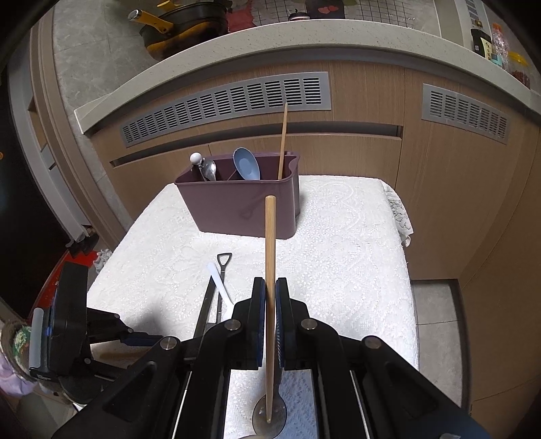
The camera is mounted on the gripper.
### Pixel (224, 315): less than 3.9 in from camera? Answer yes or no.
No.

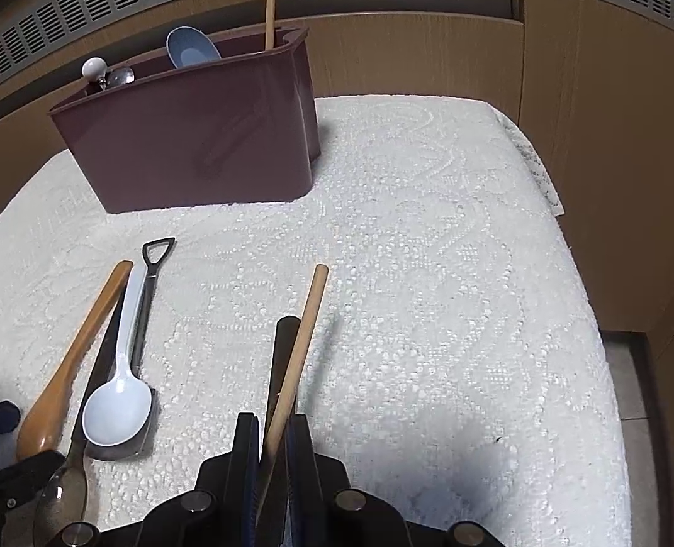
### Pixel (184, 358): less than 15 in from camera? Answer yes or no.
Yes.

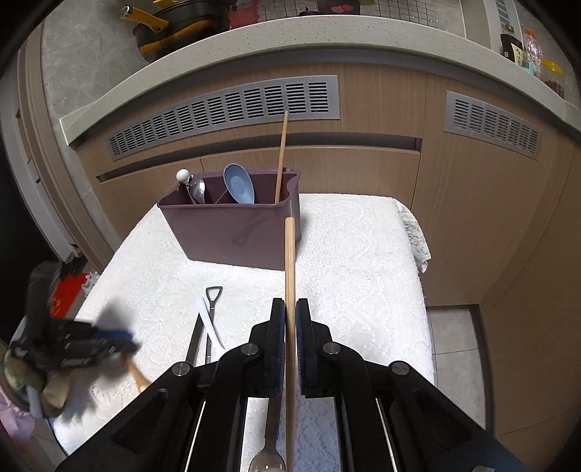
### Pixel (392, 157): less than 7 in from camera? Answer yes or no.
No.

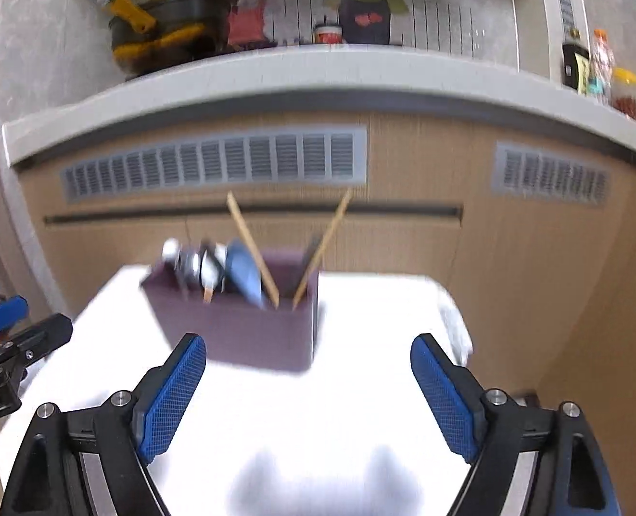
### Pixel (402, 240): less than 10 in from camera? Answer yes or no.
No.

